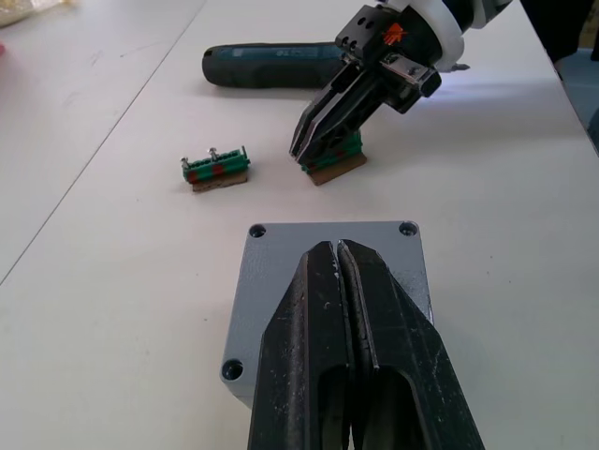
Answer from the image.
what depth is the spot at pixel (114, 344) at
=> Around 20.3 cm.
How far back from the lens is the spot at pixel (129, 393)?
=> About 18.5 cm.
What is the distance between the camera and the spot at pixel (32, 22)?
=> Around 54.4 cm.
Please report the distance between the lens and the spot at pixel (105, 187).
=> 28.2 cm or so.
Between the spot at pixel (581, 128) and the spot at pixel (60, 367), which is nearer the lens?
=> The spot at pixel (60, 367) is closest.
I want to know how far the spot at pixel (340, 212) is from the camera.
=> The depth is 24.1 cm.
how far away is the spot at pixel (340, 212) from the spot at pixel (114, 344)
=> About 15.5 cm, straight-line.
